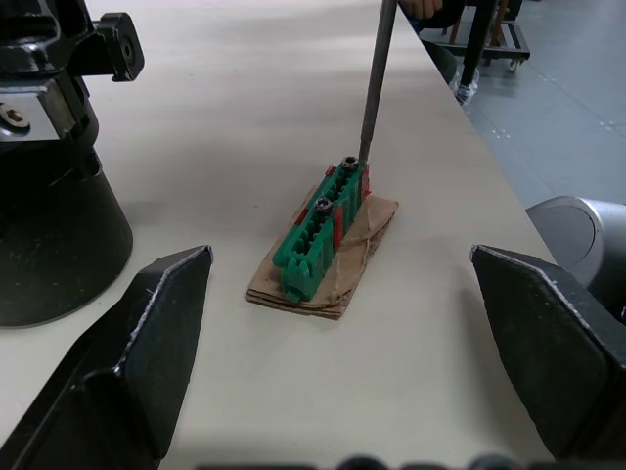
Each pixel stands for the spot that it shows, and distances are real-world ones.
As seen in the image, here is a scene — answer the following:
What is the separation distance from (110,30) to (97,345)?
2.48 inches

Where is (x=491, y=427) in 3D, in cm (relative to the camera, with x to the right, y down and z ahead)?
(3.8, 4.1, 8.0)

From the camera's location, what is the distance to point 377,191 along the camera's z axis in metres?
0.135

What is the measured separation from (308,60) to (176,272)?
17.6 cm

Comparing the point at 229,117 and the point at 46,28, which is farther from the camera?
the point at 229,117

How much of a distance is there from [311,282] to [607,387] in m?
0.060

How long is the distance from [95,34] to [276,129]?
0.092 metres

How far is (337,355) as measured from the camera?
0.305ft

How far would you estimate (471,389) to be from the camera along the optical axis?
0.282 ft

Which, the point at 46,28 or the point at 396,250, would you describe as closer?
the point at 46,28

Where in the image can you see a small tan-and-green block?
(329,235)

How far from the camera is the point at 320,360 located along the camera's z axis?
0.302 feet

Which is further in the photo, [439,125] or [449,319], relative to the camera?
[439,125]

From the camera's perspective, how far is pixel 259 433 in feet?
0.266

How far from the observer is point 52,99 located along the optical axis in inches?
2.59

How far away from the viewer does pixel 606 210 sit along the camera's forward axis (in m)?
0.246

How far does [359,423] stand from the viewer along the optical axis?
8.2 cm

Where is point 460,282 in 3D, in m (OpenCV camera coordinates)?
(0.041, 0.014, 0.107)
